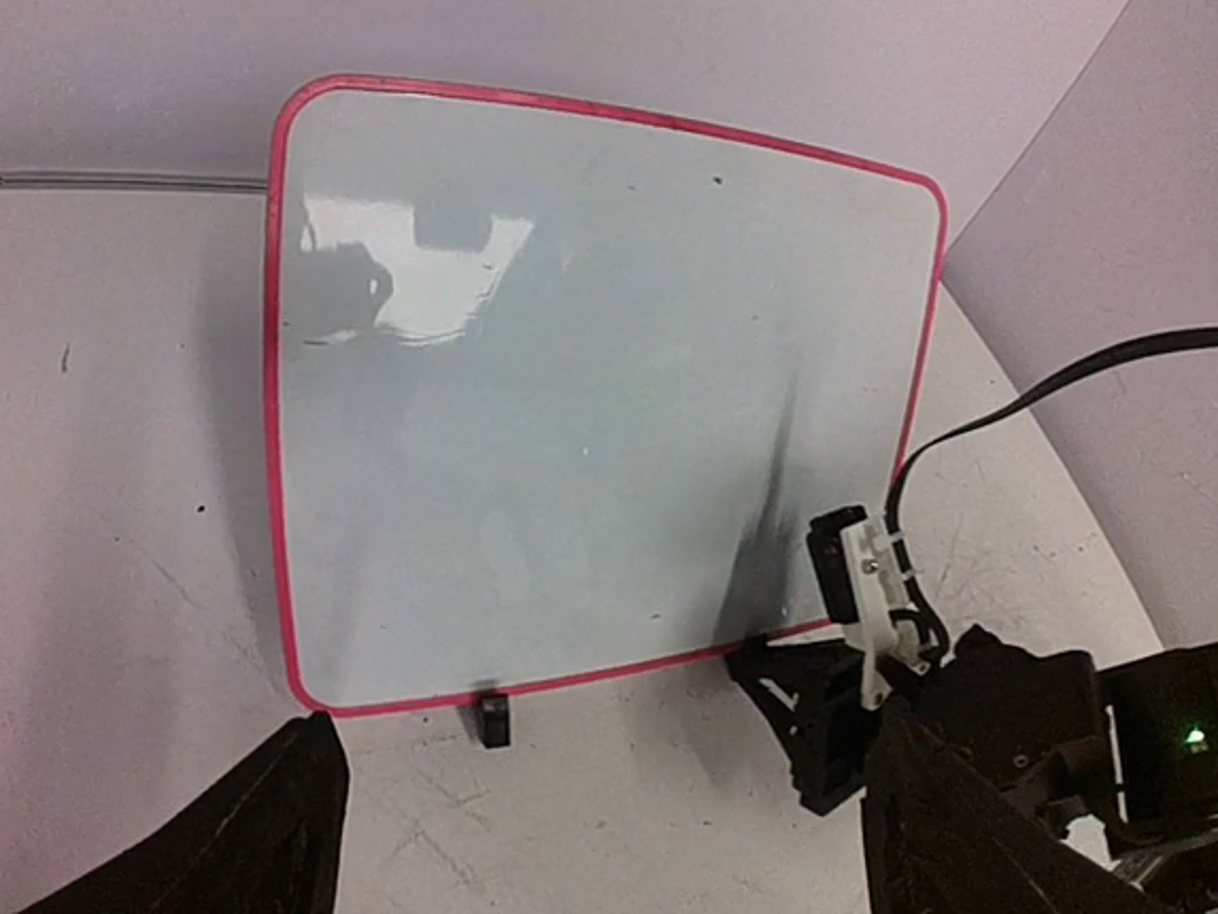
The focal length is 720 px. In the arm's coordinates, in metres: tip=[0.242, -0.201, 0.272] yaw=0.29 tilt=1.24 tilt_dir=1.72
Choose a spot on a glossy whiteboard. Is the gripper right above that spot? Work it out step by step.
Glossy whiteboard: pixel (587, 345)
Spot straight below the gripper: (383, 877)
Error right in the picture ≈ 0.032 m
Error up in the picture ≈ 0.201 m
Picture right, in the arm's axes = (cos(yaw), sin(yaw)) = (cos(0.29), sin(0.29)) = (0.958, 0.286)
Picture up, in the arm's axes = (-sin(yaw), cos(yaw)) = (-0.286, 0.958)
Move = error right × picture right + error up × picture up = 0.032 × (0.958, 0.286) + 0.201 × (-0.286, 0.958) = (-0.027, 0.202) m
Target = tip + move = (0.242, -0.201) + (-0.027, 0.202) = (0.215, 0.001) m
Length of the move = √((-0.027)² + 0.202²) = 0.204 m
Lined up (within 0.02 m)? 0.204 ≥ 0.02, so no
